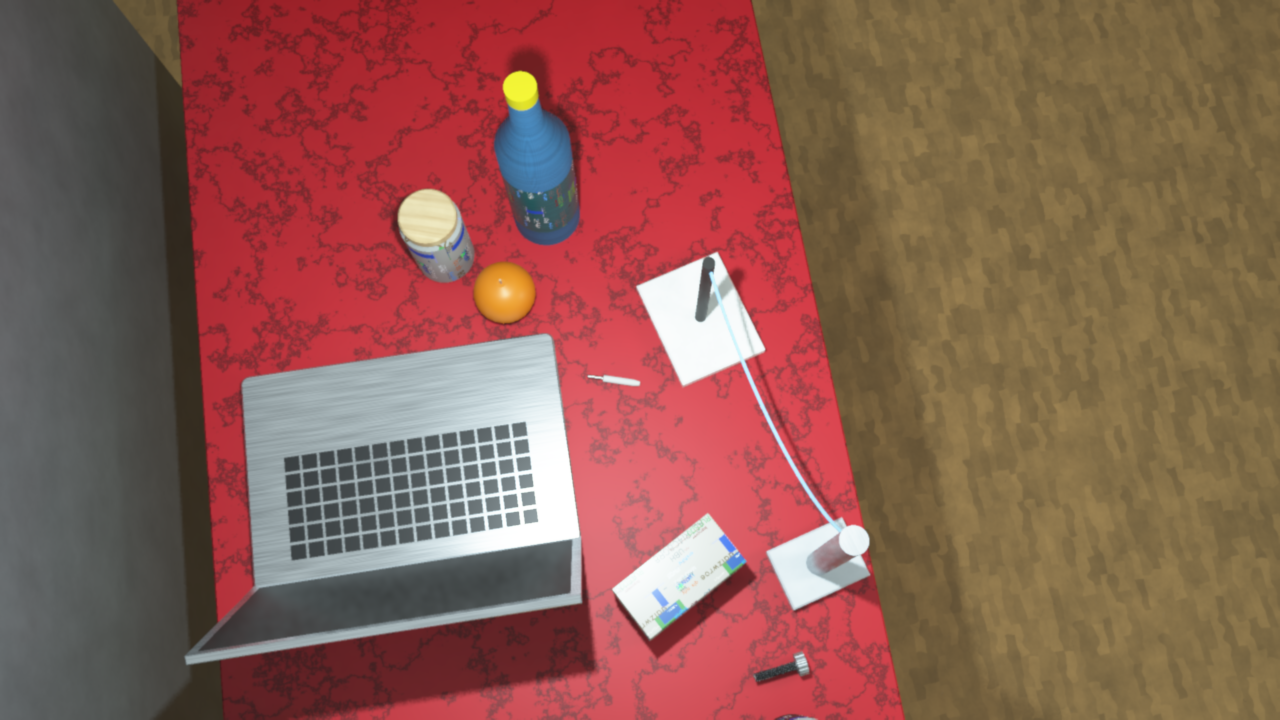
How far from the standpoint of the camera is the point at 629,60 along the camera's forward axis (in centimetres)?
138.4

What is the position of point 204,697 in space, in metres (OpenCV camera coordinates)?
(-0.539, 0.418, 1.431)

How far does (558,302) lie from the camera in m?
1.304

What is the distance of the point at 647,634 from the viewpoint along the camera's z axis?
1140 millimetres

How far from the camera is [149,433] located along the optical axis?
1.390 meters

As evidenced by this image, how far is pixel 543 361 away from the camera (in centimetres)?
127.4

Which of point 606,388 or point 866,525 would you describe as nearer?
point 606,388

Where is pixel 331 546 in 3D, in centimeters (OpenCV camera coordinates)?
(-32.6, 19.7, 122.1)

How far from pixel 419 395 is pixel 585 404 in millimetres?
182

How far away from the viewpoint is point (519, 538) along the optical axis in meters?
1.223

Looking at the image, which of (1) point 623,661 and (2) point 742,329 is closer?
(1) point 623,661

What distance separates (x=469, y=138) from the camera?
135.8 cm

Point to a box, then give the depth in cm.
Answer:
(678,576), 115.5 cm

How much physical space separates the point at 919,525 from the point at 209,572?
122.4cm

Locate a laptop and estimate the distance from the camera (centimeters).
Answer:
(404,496), 123.4 centimeters

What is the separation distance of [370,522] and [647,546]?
0.969ft

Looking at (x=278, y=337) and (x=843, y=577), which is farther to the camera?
(x=278, y=337)

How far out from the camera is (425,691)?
1.194 m

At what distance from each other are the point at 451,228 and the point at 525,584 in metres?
0.378
